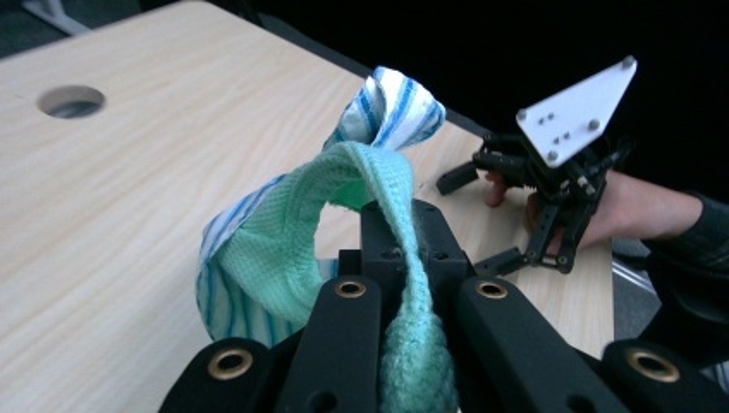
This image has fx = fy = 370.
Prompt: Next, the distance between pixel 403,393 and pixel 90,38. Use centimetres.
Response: It comes to 49.0 centimetres.

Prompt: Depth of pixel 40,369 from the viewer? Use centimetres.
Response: Approximately 20.4 centimetres.

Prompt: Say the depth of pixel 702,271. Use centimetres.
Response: Roughly 33.5 centimetres from the viewpoint.

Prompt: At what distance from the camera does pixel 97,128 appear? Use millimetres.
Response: Looks like 320 millimetres.

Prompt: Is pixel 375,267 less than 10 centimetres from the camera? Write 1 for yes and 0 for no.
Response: 1

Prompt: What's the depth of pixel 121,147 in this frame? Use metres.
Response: It's roughly 0.313 metres from the lens.

